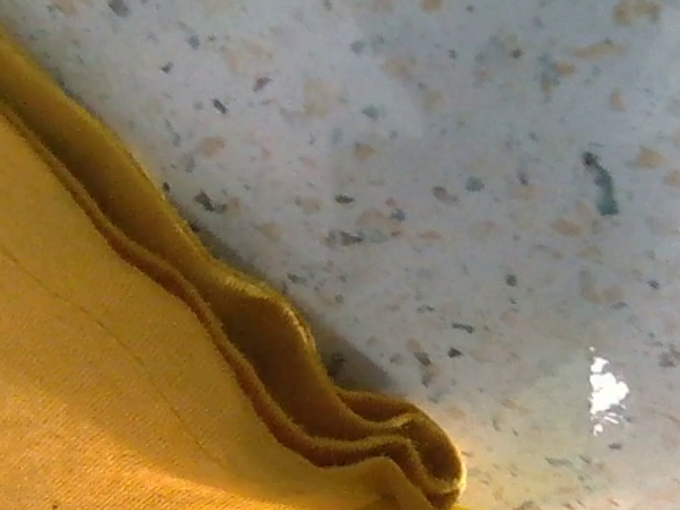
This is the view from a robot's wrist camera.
> What depth would a depth sensor at the camera report for the orange t-shirt at x=43, y=438? Answer "unknown" if you can't see it.
~0.094 m
